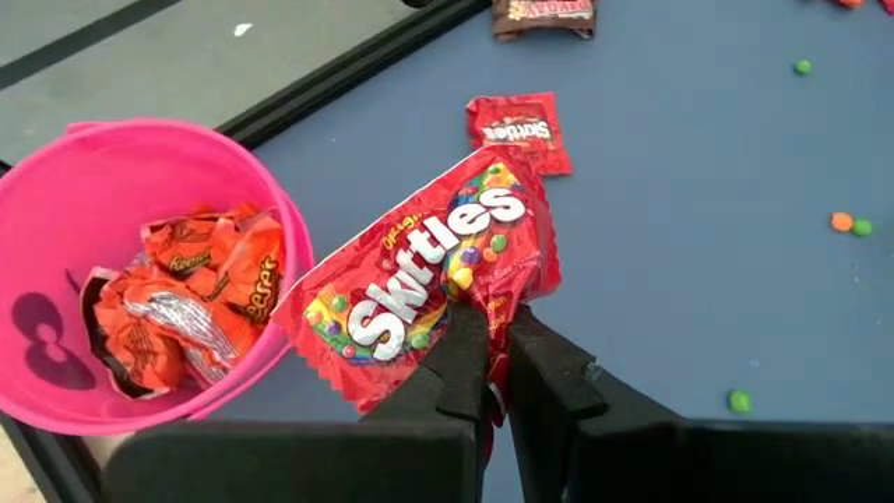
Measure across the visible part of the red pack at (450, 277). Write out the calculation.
Physical size ~ 6.9 cm
Edge pixels: (318, 371), (547, 209)
Size in the image = sqrt((547 - 318)**2 + (371 - 209)**2) = 281 px
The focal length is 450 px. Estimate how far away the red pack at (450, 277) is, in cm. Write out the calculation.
Depth = focal length * physical size / size in the image = 450 * 6.9 / 281 = 11.0 cm
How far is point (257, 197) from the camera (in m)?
0.264
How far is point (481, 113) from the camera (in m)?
0.358
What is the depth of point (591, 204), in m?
0.358
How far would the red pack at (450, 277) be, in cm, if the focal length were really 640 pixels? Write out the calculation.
Depth = focal length * physical size / size in the image = 640 * 6.9 / 281 = 15.7 cm
